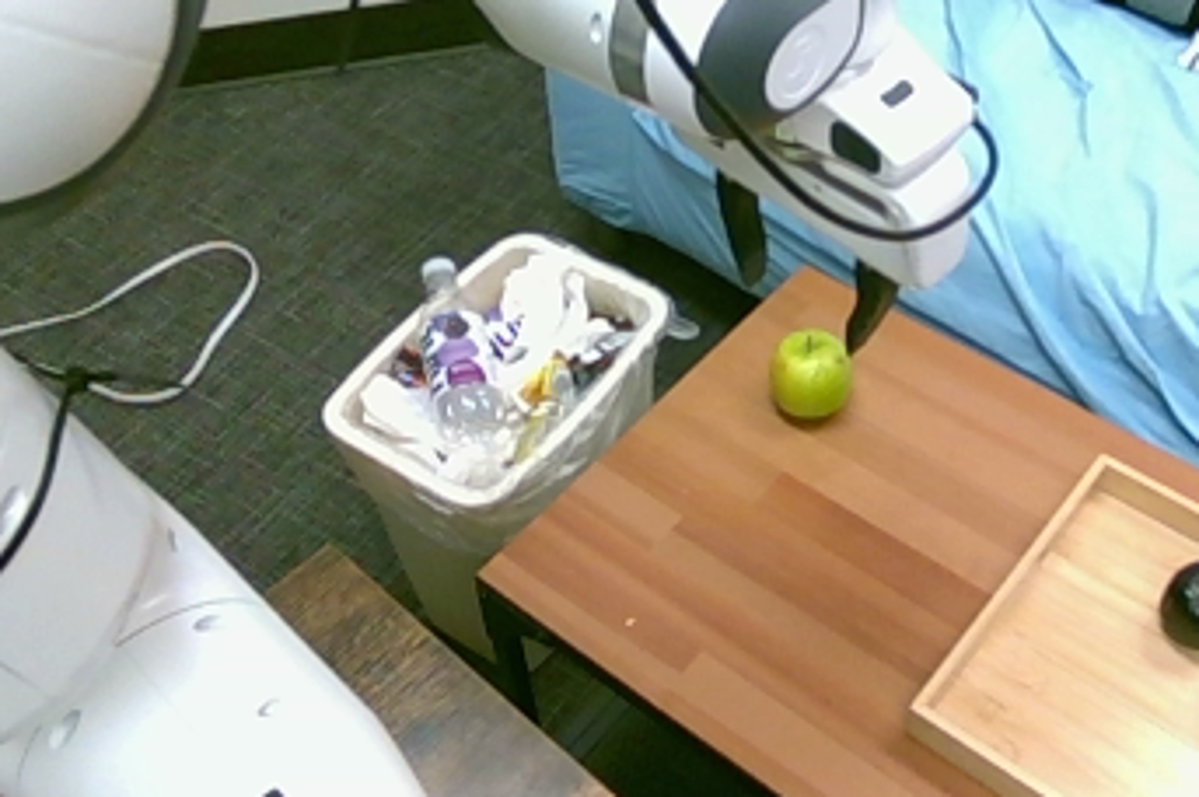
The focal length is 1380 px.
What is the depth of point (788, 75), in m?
0.608
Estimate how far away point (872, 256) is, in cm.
78.4
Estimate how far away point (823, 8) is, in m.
0.603
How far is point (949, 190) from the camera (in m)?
0.719
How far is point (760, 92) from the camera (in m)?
0.602
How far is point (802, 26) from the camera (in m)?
0.596
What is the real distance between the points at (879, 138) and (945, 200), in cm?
5.6
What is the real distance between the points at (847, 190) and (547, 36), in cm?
19.9
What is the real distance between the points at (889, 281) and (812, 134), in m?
0.131
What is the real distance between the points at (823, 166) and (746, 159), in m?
0.063
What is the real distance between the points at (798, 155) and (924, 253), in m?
0.094
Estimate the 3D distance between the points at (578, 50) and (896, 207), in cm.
19.7
